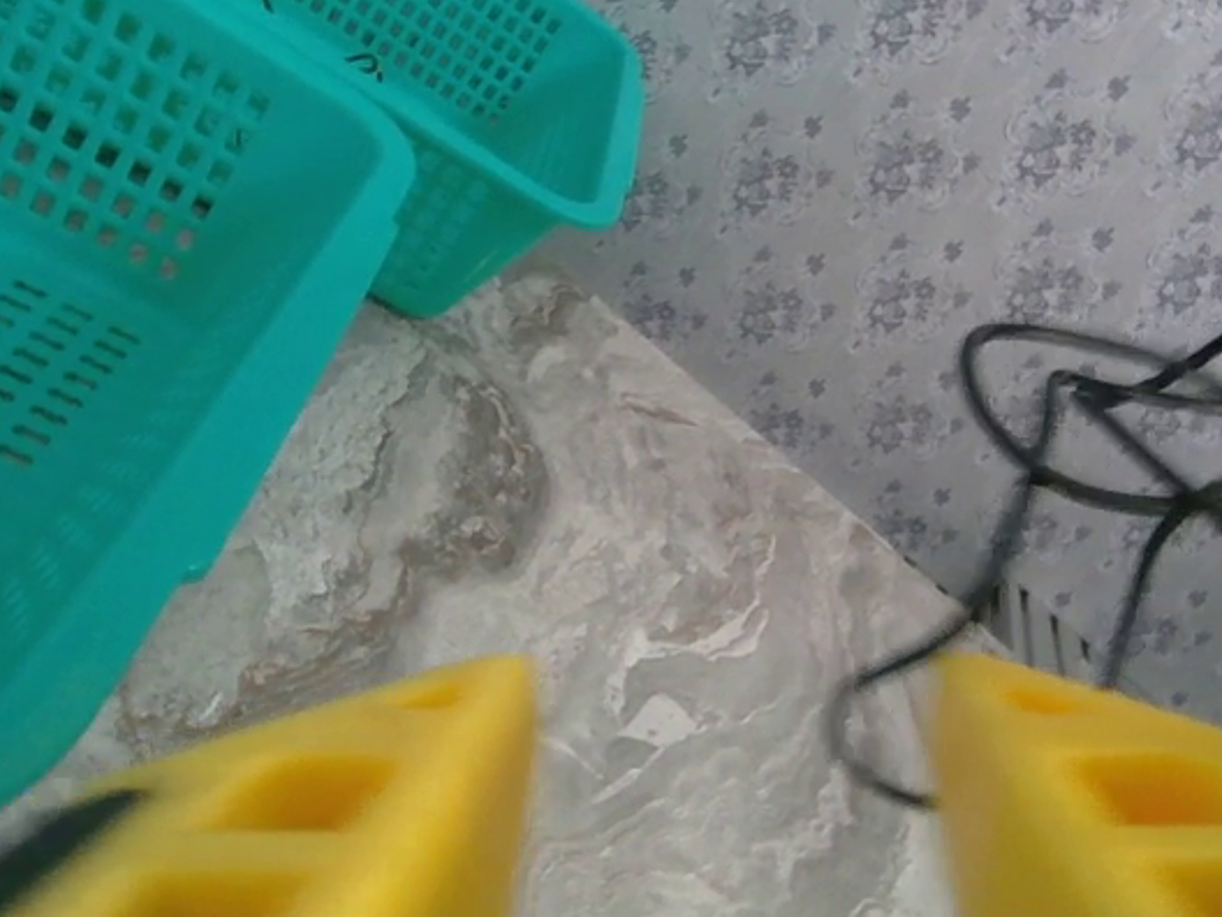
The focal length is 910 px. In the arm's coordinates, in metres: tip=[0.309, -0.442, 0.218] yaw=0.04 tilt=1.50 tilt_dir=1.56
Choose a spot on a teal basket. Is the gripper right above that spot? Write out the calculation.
Teal basket: pixel (183, 200)
Where the gripper would land: below the image
Gap right in the image: about -0.133 m
Gap up in the image: about 0.230 m
Image right, in the arm's axes = (cos(yaw), sin(yaw)) = (cos(0.04), sin(0.04)) = (0.999, 0.040)
Image up, in the arm's axes = (-sin(yaw), cos(yaw)) = (-0.040, 0.999)
Move = gap right * image right + gap up * image up = -0.133 * (0.999, 0.040) + 0.230 * (-0.040, 0.999) = (-0.142, 0.224) m
Target = tip + move = (0.309, -0.442) + (-0.142, 0.224) = (0.167, -0.218) m
Length of the move = sqrt((-0.142)^2 + 0.224^2) = 0.265 m
Lined up (within 0.02 m)? 0.265 >= 0.02, so no
